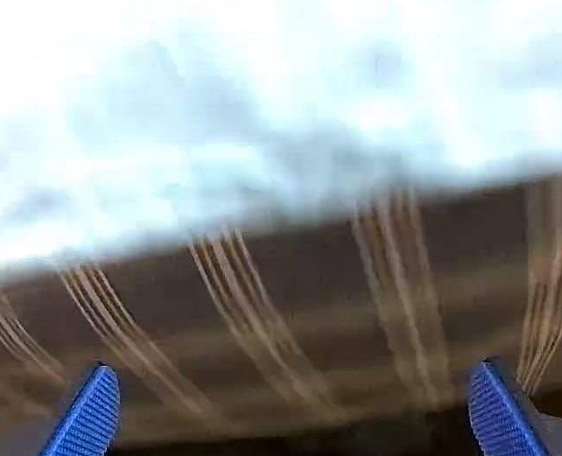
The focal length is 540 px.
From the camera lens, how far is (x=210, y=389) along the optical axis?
17.3 cm

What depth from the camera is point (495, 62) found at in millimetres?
100

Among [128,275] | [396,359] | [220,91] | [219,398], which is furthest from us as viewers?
[219,398]

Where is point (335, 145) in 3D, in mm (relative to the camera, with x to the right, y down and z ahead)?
(11, -17, 111)

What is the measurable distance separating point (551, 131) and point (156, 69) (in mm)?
87

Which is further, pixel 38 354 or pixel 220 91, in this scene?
pixel 38 354

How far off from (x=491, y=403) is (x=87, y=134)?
110 millimetres

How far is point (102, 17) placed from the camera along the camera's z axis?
0.397 ft

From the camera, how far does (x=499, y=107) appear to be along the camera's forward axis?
102 mm

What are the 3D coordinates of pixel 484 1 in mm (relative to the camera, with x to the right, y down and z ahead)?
(42, -47, 98)

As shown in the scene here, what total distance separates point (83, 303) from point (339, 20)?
0.10 meters

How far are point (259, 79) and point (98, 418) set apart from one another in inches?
3.11

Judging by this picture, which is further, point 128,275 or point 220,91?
point 128,275

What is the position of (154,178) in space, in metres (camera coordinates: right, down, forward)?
(-0.029, -0.011, 0.123)

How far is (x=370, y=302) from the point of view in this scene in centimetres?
13.5

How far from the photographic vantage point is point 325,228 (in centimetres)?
12.0

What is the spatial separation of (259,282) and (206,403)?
7.3 centimetres

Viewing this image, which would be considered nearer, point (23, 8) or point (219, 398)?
point (23, 8)

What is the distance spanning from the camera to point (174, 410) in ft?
0.62

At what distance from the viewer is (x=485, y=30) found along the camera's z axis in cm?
9.9

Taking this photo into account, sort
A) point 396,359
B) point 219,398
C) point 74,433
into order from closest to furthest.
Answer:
point 74,433 → point 396,359 → point 219,398

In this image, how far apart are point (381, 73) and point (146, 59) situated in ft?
0.17

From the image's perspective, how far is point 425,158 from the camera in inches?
4.24
